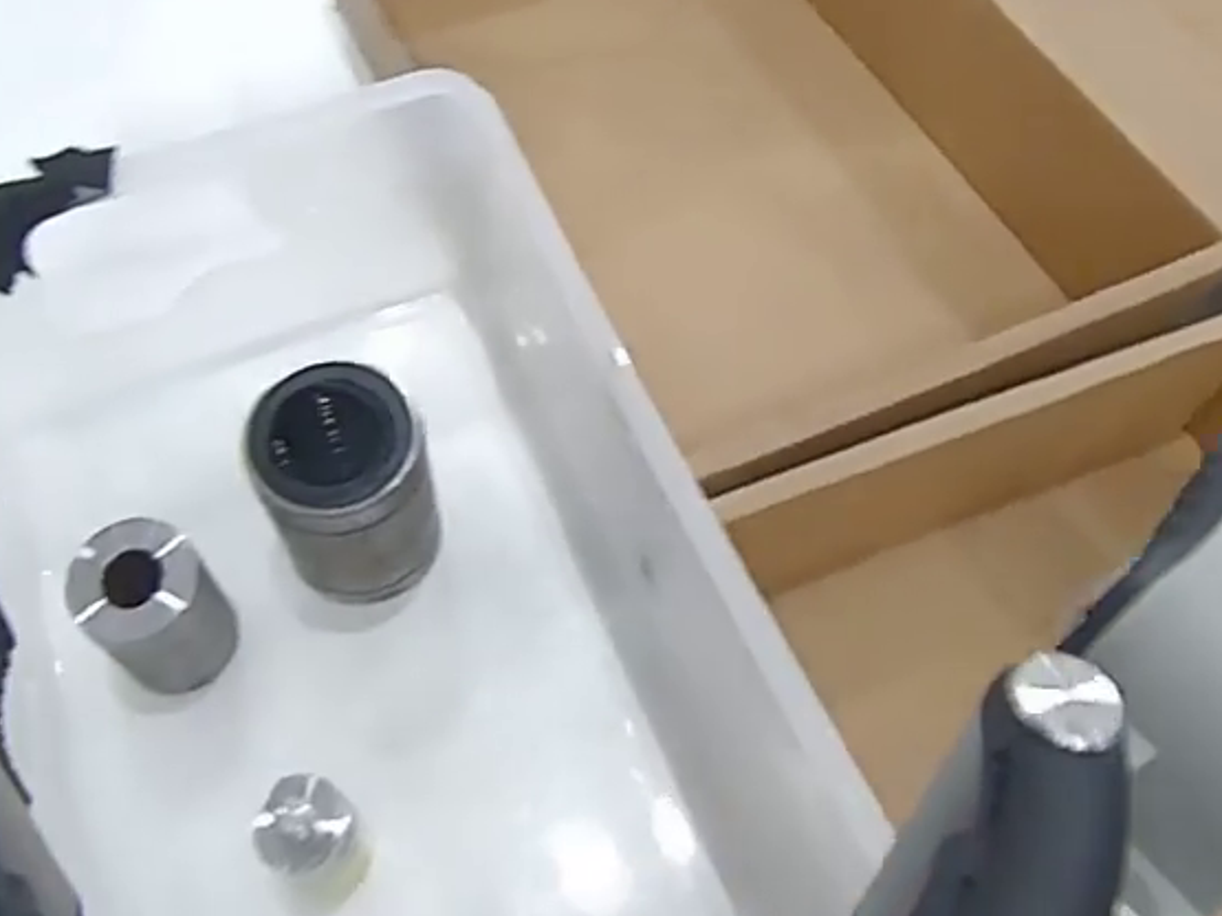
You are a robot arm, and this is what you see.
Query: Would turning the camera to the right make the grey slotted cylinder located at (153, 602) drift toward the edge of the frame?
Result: Yes.
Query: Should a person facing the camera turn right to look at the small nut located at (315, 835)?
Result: Yes.
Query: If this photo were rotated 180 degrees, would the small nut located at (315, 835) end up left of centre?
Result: No.
